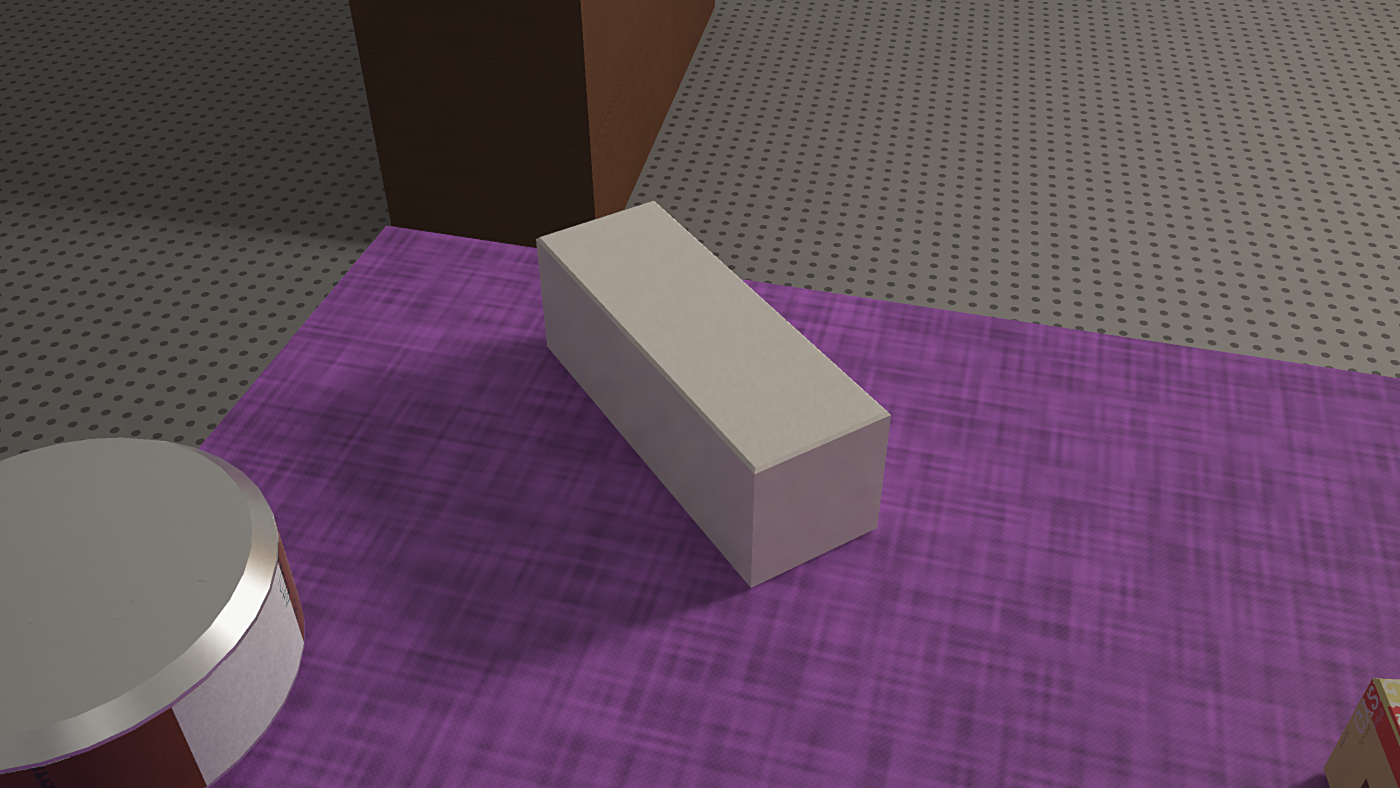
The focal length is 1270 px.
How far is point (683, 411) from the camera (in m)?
0.286
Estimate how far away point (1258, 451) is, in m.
0.322
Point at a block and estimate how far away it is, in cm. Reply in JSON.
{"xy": [714, 390], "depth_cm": 28.4}
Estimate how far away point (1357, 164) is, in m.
1.735
